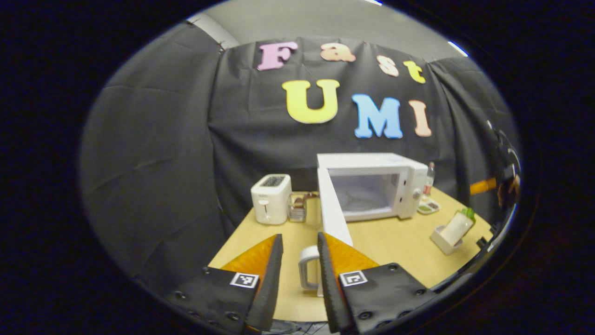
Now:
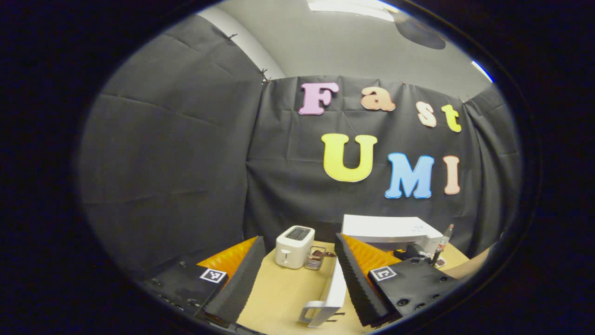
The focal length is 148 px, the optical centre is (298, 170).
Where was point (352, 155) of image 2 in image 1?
[315, 98]
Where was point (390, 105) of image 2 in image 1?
[350, 56]
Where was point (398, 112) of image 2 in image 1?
[359, 62]
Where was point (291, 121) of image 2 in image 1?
[250, 77]
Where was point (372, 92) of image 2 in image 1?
[332, 47]
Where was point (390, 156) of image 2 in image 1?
[354, 97]
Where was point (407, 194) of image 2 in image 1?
[378, 133]
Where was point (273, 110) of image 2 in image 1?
[231, 71]
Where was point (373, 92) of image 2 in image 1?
[333, 47]
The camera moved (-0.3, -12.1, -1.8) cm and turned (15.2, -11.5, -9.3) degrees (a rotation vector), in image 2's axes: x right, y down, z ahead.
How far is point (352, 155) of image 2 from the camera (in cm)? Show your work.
Same point in image 1: (315, 98)
Lens distortion: too large to triangulate
Depth ≈ 87.2 cm
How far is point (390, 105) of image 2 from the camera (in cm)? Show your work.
Same point in image 1: (350, 56)
Lens distortion: too large to triangulate
Depth ≈ 83.9 cm
